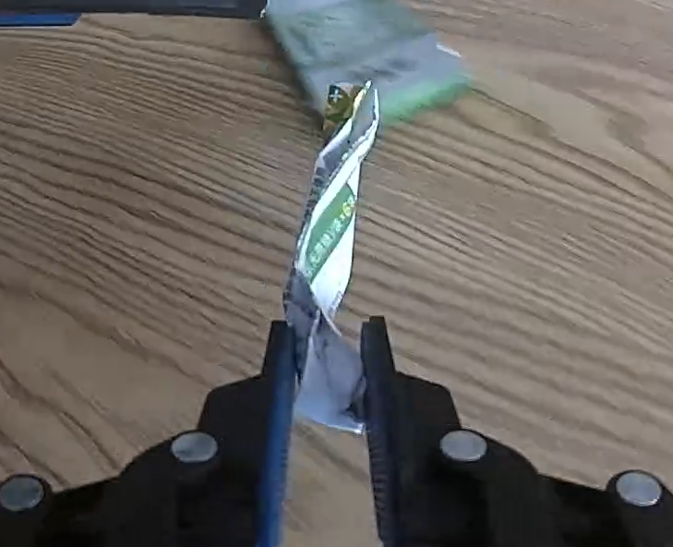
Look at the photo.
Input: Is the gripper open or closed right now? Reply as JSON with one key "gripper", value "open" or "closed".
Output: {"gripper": "open"}
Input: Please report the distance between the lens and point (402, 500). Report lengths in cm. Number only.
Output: 7.6
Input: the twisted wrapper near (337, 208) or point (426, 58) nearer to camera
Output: twisted wrapper near (337, 208)
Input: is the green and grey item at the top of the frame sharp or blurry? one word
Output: Blurry
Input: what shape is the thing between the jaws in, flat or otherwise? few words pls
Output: twisted lengthwise and crumpled
